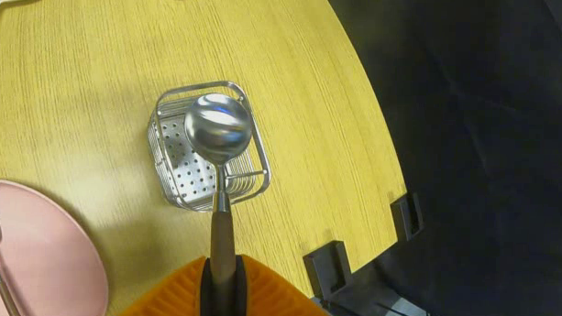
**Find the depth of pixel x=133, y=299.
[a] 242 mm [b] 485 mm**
a

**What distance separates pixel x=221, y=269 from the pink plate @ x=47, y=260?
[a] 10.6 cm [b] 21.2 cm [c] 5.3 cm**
b

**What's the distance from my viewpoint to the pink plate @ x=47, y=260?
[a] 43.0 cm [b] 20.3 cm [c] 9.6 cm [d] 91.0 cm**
b

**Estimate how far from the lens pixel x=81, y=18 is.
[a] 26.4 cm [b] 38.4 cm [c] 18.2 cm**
a

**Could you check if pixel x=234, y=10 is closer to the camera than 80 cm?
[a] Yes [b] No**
a

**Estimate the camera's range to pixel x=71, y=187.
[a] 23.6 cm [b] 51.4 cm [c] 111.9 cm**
a

